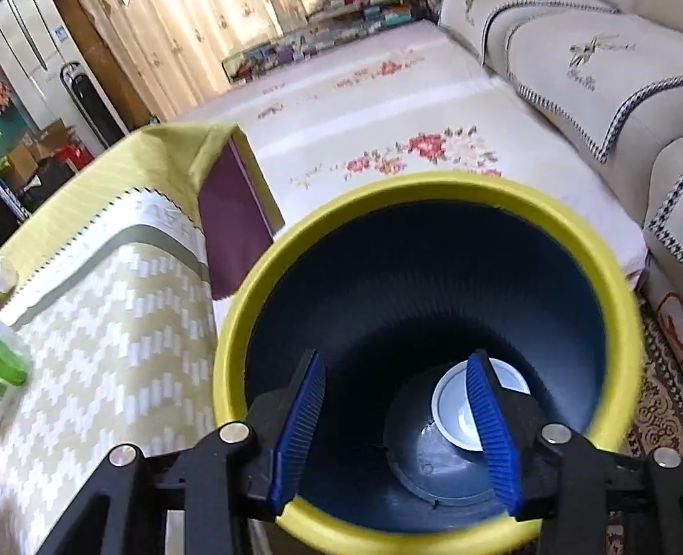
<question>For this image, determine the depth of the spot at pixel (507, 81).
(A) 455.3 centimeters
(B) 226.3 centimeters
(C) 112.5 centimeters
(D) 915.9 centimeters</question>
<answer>C</answer>
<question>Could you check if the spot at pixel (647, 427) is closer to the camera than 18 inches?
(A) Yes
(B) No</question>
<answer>B</answer>
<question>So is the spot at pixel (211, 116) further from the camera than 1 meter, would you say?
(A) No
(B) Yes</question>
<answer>B</answer>
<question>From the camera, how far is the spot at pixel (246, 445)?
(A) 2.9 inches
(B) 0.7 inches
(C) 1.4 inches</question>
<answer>A</answer>
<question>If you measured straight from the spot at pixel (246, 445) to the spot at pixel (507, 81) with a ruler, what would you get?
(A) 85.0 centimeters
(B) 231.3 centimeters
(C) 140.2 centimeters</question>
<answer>C</answer>
